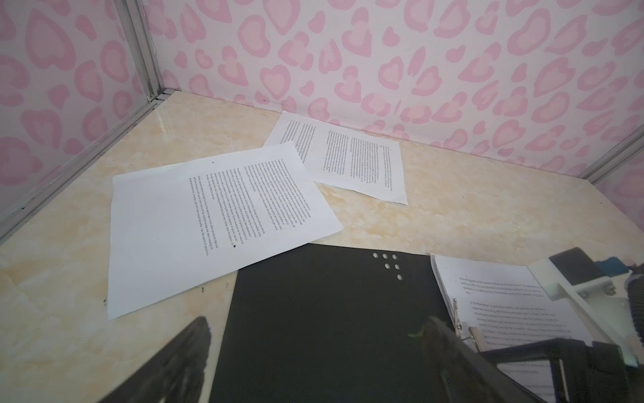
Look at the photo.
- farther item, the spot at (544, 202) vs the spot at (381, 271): spot at (544, 202)
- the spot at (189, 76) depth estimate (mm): 543
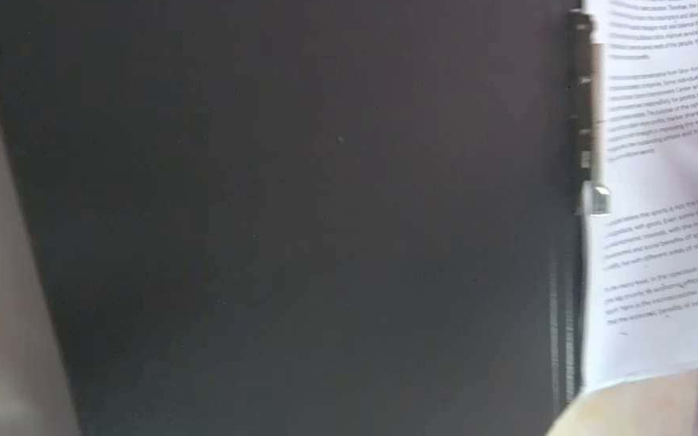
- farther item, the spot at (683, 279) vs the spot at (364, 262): spot at (683, 279)
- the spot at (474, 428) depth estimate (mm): 219
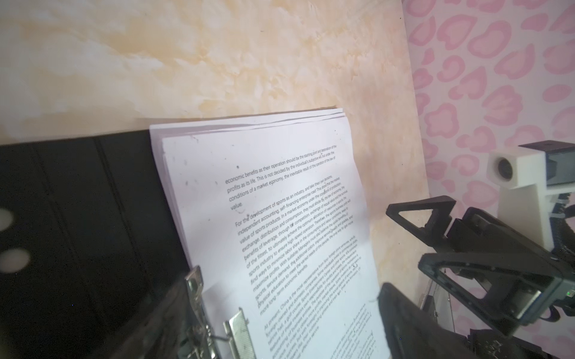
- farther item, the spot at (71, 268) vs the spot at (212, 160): spot at (212, 160)
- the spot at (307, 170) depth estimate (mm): 194
